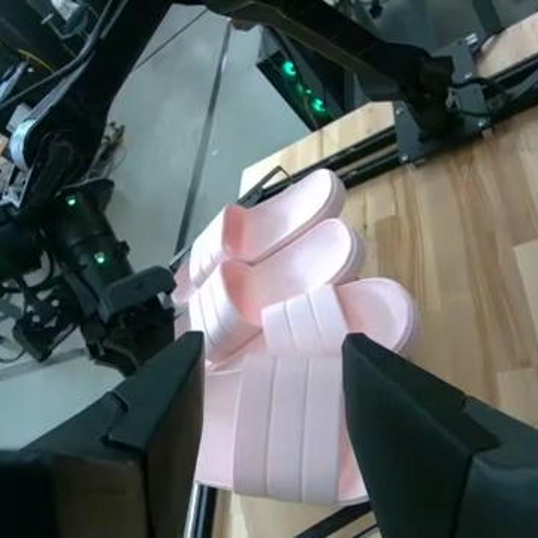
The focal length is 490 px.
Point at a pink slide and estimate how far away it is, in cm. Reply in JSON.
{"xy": [257, 453], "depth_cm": 33.7}
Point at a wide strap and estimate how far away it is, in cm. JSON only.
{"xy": [287, 426], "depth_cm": 33.8}
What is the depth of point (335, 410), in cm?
32.9
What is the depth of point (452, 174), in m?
0.664
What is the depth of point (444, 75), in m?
0.625
